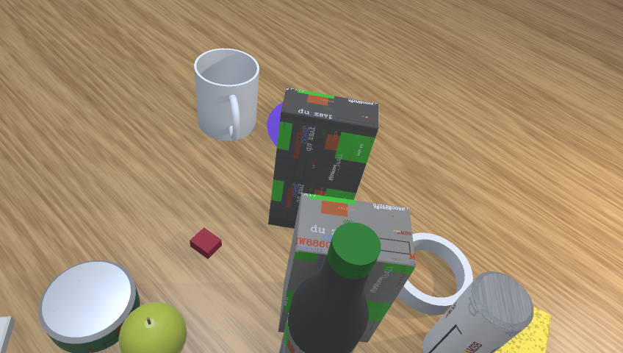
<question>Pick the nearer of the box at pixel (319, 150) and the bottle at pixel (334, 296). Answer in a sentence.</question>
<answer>Looking at the box at pixel (319, 150) and the bottle at pixel (334, 296), the camera sits closer to the bottle.</answer>
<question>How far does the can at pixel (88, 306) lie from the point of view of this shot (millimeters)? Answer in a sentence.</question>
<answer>From the lens, the can at pixel (88, 306) is about 407 mm away.</answer>
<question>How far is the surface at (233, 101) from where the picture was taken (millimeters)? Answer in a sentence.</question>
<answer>Seen from the camera, the surface at (233, 101) lies at a depth of 554 mm.</answer>
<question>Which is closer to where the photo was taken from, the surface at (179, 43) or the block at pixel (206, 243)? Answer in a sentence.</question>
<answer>Of the surface at (179, 43) and the block at pixel (206, 243), nearest the camera position is the block at pixel (206, 243).</answer>
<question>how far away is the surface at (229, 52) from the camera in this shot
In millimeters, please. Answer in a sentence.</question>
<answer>From where the picture was taken, the surface at (229, 52) is about 610 mm away.</answer>
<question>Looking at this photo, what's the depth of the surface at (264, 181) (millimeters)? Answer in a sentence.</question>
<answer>Along the camera's viewing axis, the surface at (264, 181) is 585 mm out.</answer>
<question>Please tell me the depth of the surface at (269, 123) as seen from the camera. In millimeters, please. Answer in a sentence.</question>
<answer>Looking through the camera, the surface at (269, 123) is about 642 mm away.</answer>
